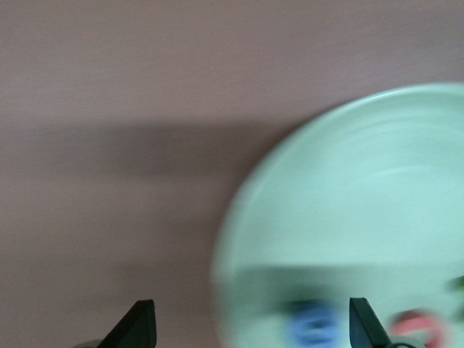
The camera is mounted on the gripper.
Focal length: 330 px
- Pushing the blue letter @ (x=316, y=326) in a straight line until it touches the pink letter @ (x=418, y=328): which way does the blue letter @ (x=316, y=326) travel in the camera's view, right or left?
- Right
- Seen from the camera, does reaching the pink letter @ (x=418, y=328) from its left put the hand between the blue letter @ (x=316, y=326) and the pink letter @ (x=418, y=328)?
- Yes
